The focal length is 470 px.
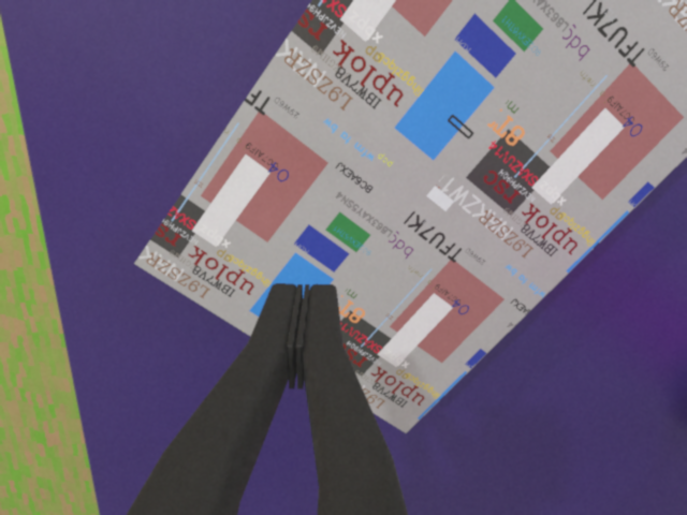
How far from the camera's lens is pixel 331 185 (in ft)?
0.676

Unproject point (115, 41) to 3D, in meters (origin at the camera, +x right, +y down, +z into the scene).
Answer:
(-0.103, -0.097, 0.211)

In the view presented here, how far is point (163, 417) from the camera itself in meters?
0.286

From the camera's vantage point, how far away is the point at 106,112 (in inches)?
8.73

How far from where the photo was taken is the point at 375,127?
0.198m

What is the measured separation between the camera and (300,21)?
182 mm

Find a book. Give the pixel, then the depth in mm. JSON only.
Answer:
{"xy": [430, 173], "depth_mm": 206}

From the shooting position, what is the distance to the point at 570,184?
210mm

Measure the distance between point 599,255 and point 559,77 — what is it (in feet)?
0.362

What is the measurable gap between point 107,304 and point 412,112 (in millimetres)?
191

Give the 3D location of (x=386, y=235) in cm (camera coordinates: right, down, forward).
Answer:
(2.0, -1.0, 21.6)

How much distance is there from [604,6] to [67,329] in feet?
0.994

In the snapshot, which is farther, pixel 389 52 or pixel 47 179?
pixel 47 179

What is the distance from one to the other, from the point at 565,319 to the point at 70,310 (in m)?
0.279

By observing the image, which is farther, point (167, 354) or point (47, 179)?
point (167, 354)

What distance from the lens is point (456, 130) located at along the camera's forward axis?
0.200 m

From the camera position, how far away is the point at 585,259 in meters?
0.258

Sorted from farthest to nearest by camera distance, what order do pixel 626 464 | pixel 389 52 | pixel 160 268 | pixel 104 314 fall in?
pixel 626 464
pixel 104 314
pixel 160 268
pixel 389 52
